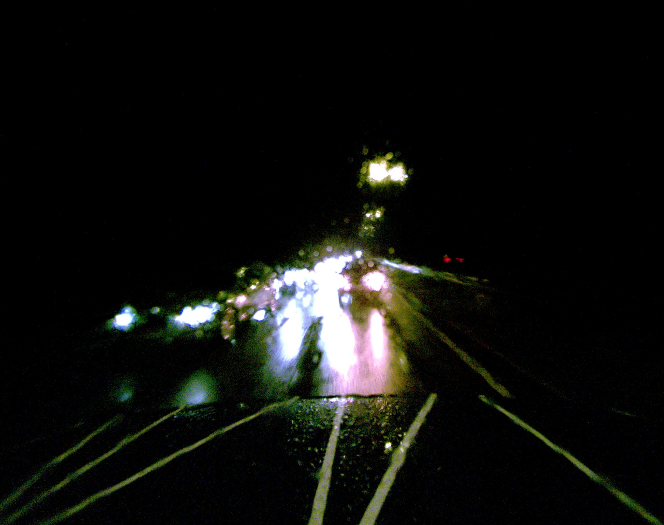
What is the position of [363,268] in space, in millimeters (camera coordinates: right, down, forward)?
(1119, 227, 9501)

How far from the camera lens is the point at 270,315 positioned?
7751 millimetres

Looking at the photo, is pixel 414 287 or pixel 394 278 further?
pixel 394 278

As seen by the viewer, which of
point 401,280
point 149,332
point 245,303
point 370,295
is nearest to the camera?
point 149,332

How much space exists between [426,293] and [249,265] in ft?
88.4

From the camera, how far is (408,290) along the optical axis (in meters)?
11.8

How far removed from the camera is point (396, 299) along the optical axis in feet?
32.0

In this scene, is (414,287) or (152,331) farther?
(414,287)

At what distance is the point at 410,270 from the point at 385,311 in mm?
8574

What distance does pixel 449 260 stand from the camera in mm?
28875

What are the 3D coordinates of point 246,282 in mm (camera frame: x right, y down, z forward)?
(-2074, 500, 6655)

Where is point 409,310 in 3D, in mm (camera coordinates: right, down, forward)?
(2272, 1412, 7792)

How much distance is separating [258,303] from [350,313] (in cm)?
302

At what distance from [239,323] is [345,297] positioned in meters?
4.09

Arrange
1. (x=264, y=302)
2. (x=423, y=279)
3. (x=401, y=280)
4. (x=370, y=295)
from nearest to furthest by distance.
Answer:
(x=264, y=302)
(x=370, y=295)
(x=423, y=279)
(x=401, y=280)

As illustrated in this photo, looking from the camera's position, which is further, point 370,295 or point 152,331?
point 370,295

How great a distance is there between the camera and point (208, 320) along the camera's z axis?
4.74 meters

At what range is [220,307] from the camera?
510 cm

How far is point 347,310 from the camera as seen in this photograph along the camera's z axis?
8.48 m

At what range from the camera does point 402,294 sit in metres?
10.8

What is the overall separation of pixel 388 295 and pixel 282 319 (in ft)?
16.3

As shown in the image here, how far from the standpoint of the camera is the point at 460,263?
92.9 ft

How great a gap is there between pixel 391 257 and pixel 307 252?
135 ft
